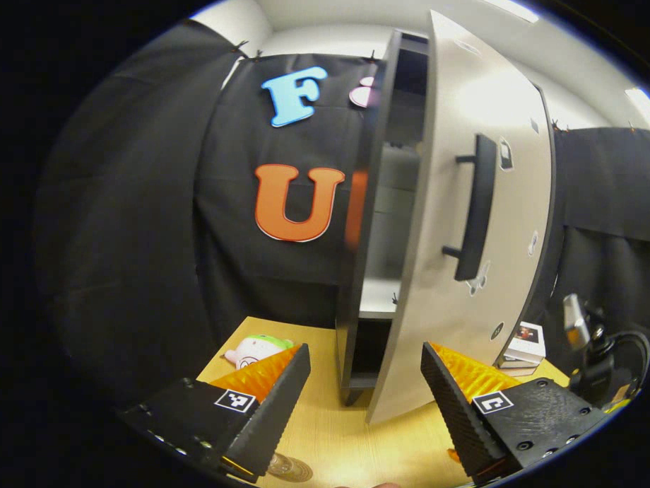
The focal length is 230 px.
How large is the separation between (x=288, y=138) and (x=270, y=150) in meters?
0.084

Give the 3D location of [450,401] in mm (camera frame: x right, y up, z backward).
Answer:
(55, -87, -71)

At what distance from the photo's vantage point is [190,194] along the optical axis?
30.92 inches

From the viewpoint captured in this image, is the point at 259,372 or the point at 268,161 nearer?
the point at 259,372

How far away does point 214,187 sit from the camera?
2.653 ft

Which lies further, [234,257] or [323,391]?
[234,257]

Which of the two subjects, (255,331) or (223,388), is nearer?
(223,388)

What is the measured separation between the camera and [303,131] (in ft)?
2.479

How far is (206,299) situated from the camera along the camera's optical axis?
2.968 ft

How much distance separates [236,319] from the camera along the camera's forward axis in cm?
91.2

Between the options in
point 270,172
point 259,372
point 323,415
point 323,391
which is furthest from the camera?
point 270,172

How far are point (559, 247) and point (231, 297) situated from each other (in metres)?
1.604

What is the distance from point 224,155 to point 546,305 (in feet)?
5.836

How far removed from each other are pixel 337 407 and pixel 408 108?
899 mm

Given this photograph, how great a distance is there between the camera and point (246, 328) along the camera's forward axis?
0.787 metres

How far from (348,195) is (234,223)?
44.8cm

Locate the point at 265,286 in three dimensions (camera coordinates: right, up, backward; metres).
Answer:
(-0.238, -0.181, -0.849)

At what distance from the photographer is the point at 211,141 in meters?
0.779

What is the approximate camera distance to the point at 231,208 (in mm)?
816

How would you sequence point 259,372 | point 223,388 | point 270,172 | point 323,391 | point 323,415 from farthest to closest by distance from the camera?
1. point 270,172
2. point 323,391
3. point 323,415
4. point 259,372
5. point 223,388

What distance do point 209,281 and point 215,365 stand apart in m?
0.443

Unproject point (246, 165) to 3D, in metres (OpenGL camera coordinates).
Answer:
(-0.317, 0.336, -0.792)

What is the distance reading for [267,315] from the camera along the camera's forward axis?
34.57 inches
